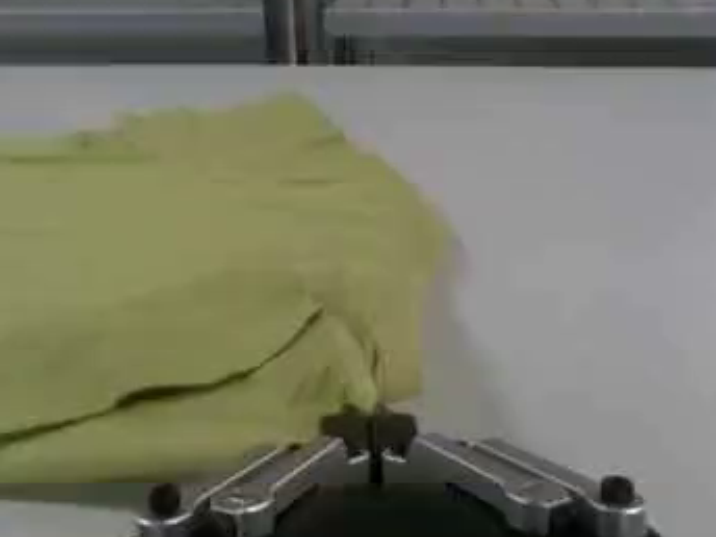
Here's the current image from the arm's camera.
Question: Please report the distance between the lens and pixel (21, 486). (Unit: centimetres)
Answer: That's 22.5 cm.

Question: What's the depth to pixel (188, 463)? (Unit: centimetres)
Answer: It's 22.2 cm away.

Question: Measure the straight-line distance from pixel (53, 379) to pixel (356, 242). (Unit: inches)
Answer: It comes to 6.1 in.

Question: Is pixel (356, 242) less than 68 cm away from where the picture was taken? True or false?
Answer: true

